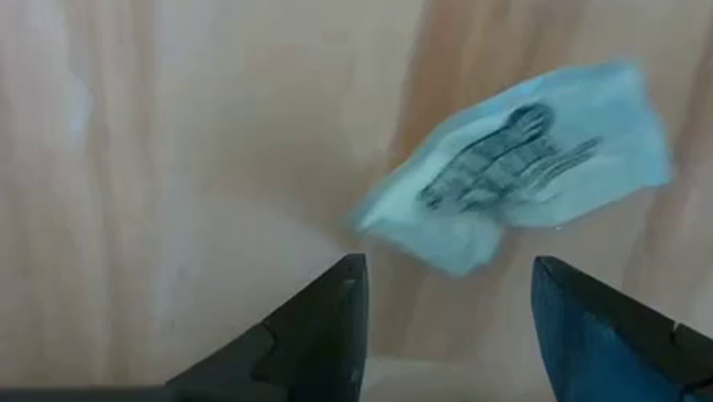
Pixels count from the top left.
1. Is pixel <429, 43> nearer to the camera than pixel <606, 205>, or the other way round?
pixel <429, 43>
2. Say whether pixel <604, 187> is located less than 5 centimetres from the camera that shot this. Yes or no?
No.
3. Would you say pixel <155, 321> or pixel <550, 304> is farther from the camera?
pixel <155, 321>
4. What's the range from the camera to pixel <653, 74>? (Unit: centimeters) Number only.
10.0
